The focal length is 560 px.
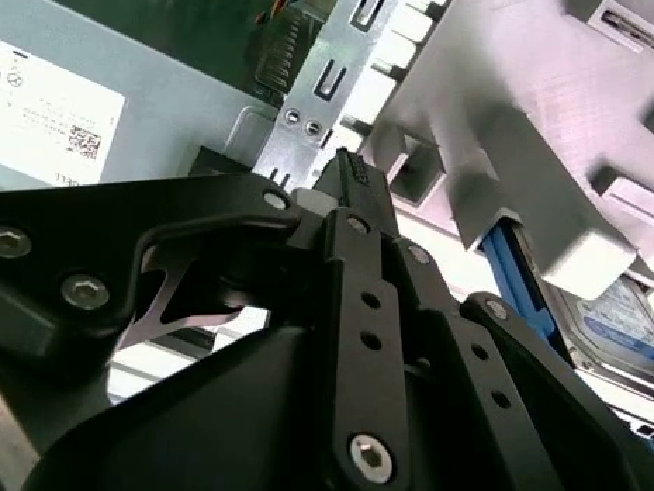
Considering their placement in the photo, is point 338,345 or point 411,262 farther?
point 411,262

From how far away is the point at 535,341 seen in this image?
11.8 centimetres

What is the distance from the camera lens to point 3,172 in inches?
7.34

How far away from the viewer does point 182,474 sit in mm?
62

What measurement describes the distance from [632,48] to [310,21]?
0.17 meters

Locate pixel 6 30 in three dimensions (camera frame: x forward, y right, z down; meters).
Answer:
(0.160, -0.096, -0.064)

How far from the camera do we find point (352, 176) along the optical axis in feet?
0.50

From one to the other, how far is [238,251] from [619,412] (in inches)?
8.81

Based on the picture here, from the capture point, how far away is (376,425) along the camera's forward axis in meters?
0.07

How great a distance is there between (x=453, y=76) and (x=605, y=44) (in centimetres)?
8.4

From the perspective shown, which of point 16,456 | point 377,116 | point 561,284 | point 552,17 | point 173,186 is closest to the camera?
point 16,456

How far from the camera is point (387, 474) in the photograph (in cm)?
6.7

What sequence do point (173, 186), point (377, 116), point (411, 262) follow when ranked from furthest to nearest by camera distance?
point (377, 116) > point (411, 262) > point (173, 186)

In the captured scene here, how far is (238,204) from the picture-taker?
0.11 metres

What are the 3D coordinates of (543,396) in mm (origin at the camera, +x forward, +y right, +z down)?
(108, 41, 28)

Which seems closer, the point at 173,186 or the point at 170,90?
the point at 173,186

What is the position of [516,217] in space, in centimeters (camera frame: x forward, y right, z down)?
(32.7, 11.1, -1.7)

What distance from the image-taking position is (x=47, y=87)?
0.557ft

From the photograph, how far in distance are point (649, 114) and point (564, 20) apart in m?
0.08

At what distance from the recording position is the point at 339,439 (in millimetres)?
67

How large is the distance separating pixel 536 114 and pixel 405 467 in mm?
307

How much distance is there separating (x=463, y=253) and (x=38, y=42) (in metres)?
0.31

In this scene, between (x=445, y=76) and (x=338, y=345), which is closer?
(x=338, y=345)
